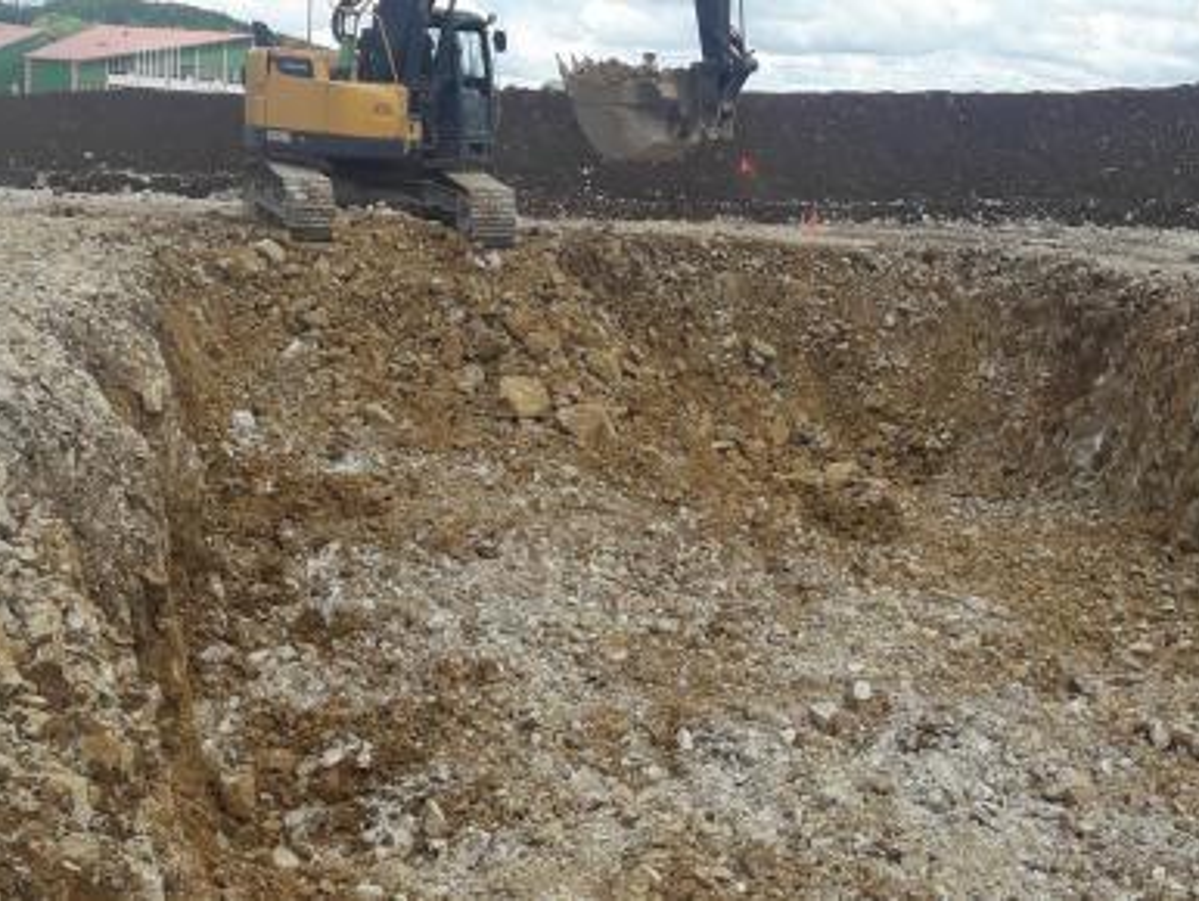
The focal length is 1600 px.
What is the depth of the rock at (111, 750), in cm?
591.0
